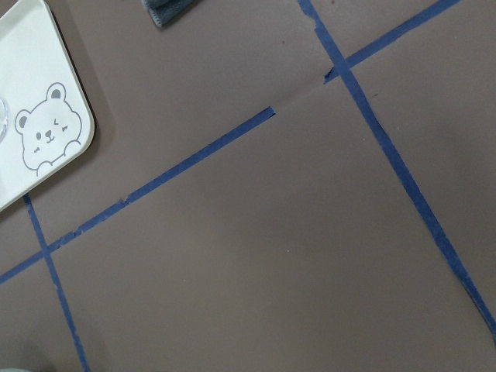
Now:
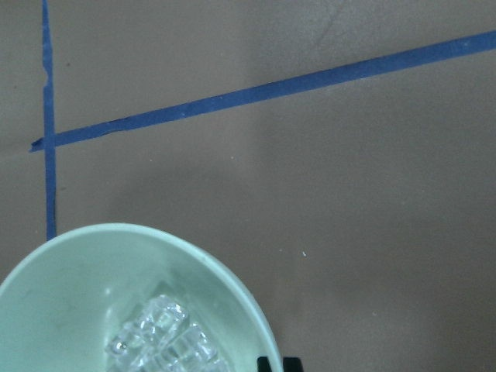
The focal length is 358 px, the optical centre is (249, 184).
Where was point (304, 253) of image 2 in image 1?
out of view
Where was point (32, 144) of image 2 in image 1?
[325, 76]
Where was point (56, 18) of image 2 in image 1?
out of view
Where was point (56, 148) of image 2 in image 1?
[351, 69]
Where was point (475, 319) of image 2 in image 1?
out of view
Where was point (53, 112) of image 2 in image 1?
[334, 44]
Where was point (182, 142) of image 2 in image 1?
[480, 10]
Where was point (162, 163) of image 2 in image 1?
[468, 34]
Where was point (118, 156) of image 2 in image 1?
[420, 47]
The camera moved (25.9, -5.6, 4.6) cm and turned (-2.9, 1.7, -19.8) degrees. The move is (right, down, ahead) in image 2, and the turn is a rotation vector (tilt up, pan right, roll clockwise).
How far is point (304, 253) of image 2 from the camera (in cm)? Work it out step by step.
Match in image 1: out of view, so can't triangulate
Estimated depth: about 20.7 cm
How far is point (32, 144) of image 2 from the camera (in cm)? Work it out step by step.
Match in image 1: (325, 76)
Lens distortion: small
Without the rotation = (325, 76) rotated by (2.9, -1.7, 19.8) degrees = (351, 88)
Shift in x = 351 - 32 = 319 px
Pixels from centre = 351 - 249 = 102 px
Depth = (focal length * move right - pixels from centre * move ahead) / shift = (358 * 25.9 - 102 * 4.6) / 319 = (9272.2 - 469.2) / 319 = 8803 / 319 = 27.6 cm
